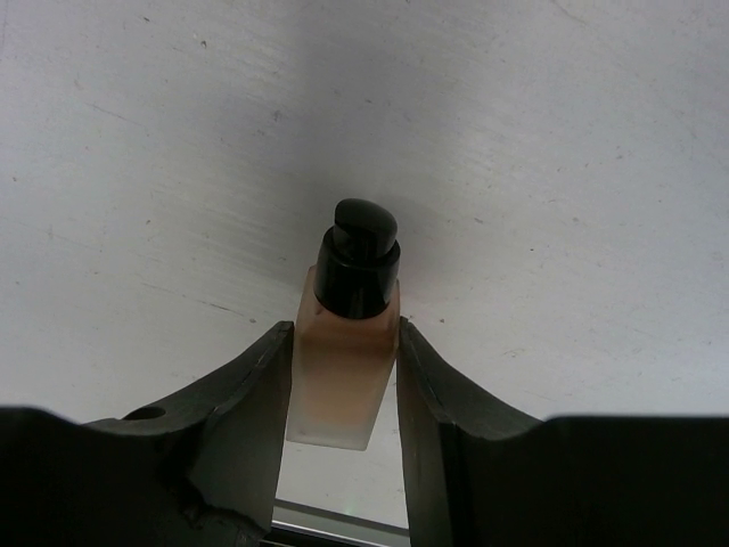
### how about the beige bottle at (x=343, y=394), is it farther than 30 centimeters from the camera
nope

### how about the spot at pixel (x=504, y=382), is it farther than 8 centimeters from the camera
yep

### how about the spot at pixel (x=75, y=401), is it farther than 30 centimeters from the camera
nope

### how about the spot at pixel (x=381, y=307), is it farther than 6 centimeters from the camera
yep

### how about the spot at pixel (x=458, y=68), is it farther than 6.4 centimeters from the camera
yep

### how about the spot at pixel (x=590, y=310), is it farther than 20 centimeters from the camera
nope

